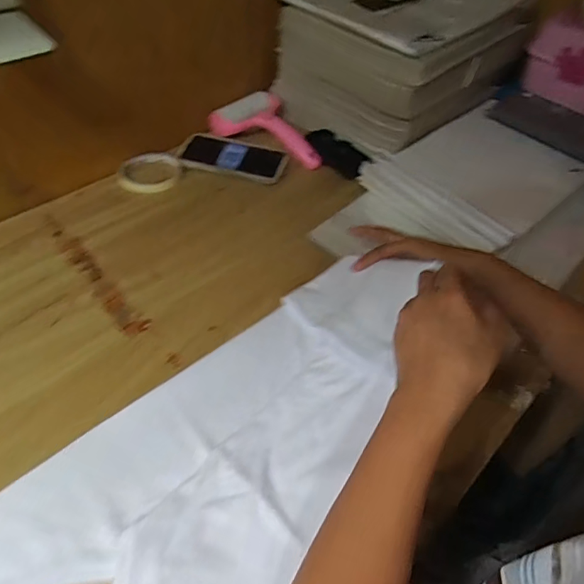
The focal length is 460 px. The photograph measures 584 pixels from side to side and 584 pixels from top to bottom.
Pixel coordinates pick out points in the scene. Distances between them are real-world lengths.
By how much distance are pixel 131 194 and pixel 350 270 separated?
0.337m

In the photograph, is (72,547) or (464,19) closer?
(72,547)

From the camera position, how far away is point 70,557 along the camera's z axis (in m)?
0.358

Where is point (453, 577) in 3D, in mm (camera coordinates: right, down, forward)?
(280, 496, 806)

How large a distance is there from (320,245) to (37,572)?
0.440m

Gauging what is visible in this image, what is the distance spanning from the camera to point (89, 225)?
60.6 centimetres

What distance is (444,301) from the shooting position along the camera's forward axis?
1.068 ft

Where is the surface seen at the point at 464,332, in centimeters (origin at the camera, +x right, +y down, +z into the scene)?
(11.6, 2.7, 31.0)

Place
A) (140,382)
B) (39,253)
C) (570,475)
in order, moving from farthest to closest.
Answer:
(570,475) > (39,253) > (140,382)

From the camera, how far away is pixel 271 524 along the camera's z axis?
0.379 metres

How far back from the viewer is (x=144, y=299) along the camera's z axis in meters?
0.536

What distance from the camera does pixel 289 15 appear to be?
694 mm

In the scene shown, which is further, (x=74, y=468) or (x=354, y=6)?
(x=354, y=6)

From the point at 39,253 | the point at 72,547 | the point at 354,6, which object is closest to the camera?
the point at 72,547

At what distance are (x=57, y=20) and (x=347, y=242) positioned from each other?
0.487 m

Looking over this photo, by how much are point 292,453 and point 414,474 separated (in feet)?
0.538

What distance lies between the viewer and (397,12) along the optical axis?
0.689 meters

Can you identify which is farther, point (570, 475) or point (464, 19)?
point (570, 475)

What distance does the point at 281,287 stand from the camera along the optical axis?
1.880 feet

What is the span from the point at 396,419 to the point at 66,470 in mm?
293

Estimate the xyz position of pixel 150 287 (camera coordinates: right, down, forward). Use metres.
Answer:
(-0.170, -0.005, 0.550)

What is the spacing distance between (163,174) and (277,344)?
34.0cm

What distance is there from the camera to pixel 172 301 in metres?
0.542
